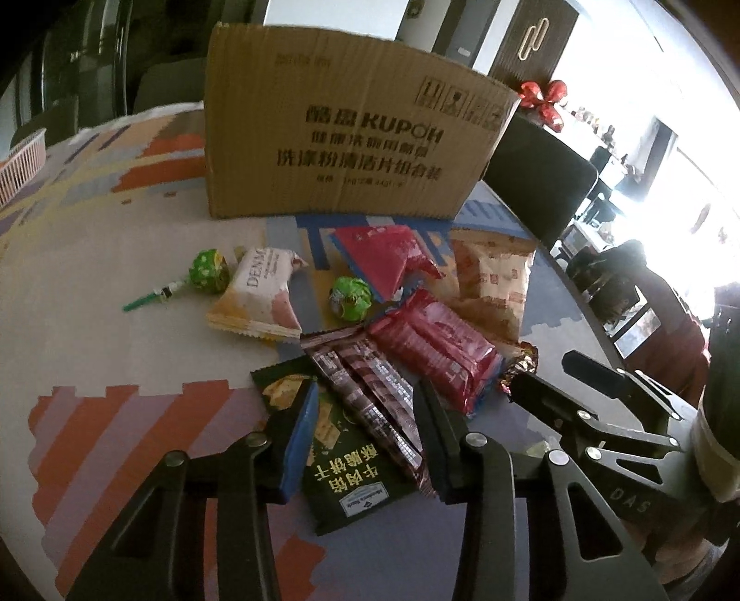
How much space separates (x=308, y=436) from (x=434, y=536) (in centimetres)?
8.5

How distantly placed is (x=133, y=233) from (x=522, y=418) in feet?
1.059

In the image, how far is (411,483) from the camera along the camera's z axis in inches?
4.33

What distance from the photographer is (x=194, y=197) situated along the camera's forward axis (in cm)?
20.7

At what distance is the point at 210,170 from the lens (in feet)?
0.513

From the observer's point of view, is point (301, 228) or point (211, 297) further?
point (301, 228)

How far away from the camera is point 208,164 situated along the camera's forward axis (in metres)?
0.153

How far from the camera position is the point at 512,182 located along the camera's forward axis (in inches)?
24.20

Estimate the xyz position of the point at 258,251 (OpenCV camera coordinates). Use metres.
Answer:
(-0.060, -0.035, 0.147)

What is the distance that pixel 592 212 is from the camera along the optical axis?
265.2cm

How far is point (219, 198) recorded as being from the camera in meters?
0.178

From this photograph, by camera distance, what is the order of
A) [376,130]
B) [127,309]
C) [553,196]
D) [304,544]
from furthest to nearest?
[553,196] > [376,130] > [127,309] > [304,544]

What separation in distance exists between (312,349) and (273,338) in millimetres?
24

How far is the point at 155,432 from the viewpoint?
0.102m

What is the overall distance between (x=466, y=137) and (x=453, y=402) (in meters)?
0.196

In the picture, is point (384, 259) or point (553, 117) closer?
point (384, 259)

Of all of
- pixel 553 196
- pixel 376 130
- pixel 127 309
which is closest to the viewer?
pixel 127 309

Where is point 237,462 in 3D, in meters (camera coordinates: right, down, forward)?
(-0.036, 0.041, 0.065)

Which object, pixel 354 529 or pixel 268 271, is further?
pixel 268 271

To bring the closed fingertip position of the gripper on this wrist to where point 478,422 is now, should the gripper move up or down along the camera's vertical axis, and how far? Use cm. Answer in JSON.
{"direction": "down", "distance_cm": 2.9}

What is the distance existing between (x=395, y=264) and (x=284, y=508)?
14.8 cm

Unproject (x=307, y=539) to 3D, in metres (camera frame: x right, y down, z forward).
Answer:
(-0.026, 0.100, 0.095)

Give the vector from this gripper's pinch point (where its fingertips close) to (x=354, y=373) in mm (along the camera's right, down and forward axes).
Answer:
(-6, -7, 0)

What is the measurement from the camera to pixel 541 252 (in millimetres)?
298

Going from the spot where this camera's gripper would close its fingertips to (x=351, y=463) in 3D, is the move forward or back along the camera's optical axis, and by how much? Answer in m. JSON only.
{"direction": "back", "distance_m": 0.018}

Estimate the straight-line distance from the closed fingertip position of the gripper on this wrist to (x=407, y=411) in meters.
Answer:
0.023

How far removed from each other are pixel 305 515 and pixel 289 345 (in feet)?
0.293
